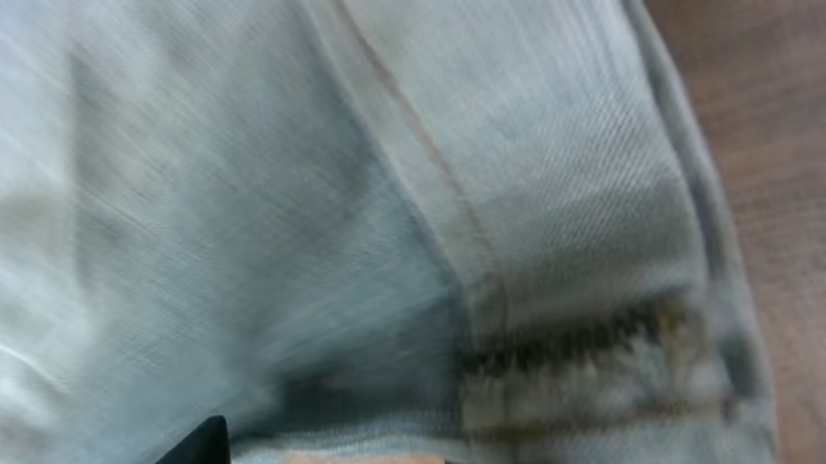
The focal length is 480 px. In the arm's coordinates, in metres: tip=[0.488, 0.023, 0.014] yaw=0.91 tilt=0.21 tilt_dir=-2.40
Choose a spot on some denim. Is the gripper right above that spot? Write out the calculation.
Denim: pixel (334, 220)
Going straight down, the gripper lands at: (368, 372)
Gap right in the image ≈ -0.009 m
Gap up in the image ≈ 0.037 m
Image right, in the arm's axes = (cos(yaw), sin(yaw)) = (cos(0.91), sin(0.91)) = (0.614, 0.790)
Image up, in the arm's axes = (-sin(yaw), cos(yaw)) = (-0.790, 0.614)
Move = gap right × image right + gap up × image up = -0.009 × (0.614, 0.790) + 0.037 × (-0.790, 0.614) = (-0.035, 0.016) m
Target = tip + move = (0.488, 0.023) + (-0.035, 0.016) = (0.453, 0.039) m
Length of the move = √((-0.035)² + 0.016²) = 0.038 m
Lined up (within 0.02 m)? 0.038 ≥ 0.02, so no
